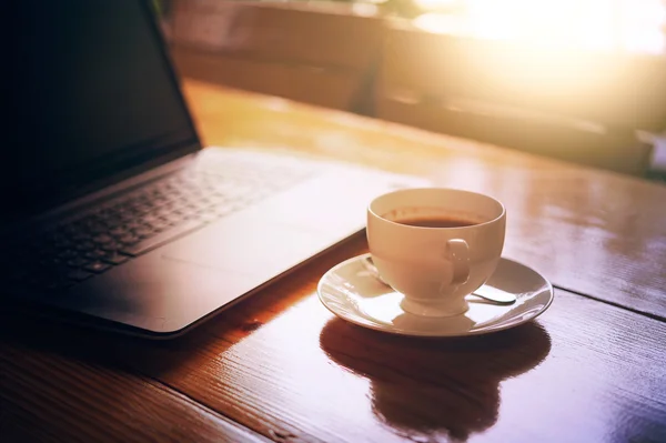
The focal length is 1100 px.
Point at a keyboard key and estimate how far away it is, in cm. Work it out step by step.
Location: (161, 238)
Opposite edges: (123, 253), (202, 222)
Size in pixels = √((202 - 123)² + (253 - 222)²) = 85 px
Real size ≈ 6.5 cm
Distance = focal length × real size / size in pixels = 1100 × 6.5 / 85 = 84.1 cm
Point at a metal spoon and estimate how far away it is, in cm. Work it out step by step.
Location: (478, 292)
Opposite edges: (364, 267), (515, 300)
Size in pixels = √((515 - 364)² + (300 - 267)²) = 155 px
Real size ≈ 10.4 cm
Distance = focal length × real size / size in pixels = 1100 × 10.4 / 155 = 73.8 cm
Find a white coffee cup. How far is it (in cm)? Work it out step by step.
Location: (435, 249)
Opposite edges: (369, 244), (502, 248)
Size in pixels = √((502 - 369)² + (248 - 244)²) = 133 px
Real size ≈ 8.5 cm
Distance = focal length × real size / size in pixels = 1100 × 8.5 / 133 = 70.3 cm
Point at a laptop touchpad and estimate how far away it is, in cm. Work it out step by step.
Location: (246, 248)
Opposite edges: (162, 252), (331, 241)
Size in pixels = √((331 - 162)² + (252 - 241)²) = 169 px
Real size ≈ 12.6 cm
Distance = focal length × real size / size in pixels = 1100 × 12.6 / 169 = 82.0 cm
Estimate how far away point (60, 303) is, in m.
0.721
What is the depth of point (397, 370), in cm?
67.0
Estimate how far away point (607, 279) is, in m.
0.799
